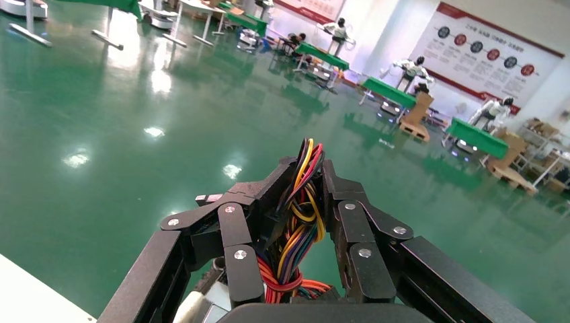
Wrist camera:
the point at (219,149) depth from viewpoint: 2.6 m
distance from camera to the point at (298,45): 7.8 m
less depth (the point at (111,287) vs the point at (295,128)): the point at (111,287)
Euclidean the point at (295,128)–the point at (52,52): 2.7 m
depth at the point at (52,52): 2.9 m
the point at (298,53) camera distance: 7.8 m
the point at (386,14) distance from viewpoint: 7.6 m
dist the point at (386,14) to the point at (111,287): 8.4 m
